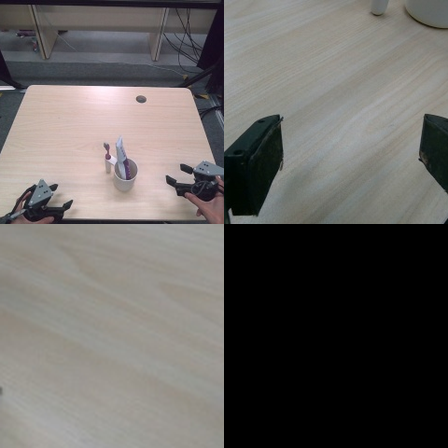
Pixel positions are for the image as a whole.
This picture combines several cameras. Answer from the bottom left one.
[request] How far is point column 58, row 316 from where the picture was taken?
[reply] 25.7 centimeters
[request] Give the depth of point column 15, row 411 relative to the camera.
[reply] 20.8 centimeters
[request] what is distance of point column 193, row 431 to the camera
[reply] 18.9 centimeters
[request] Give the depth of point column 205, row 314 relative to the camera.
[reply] 24.4 centimeters
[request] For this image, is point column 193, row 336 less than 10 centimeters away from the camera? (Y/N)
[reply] N
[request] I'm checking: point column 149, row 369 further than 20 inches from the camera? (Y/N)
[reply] N
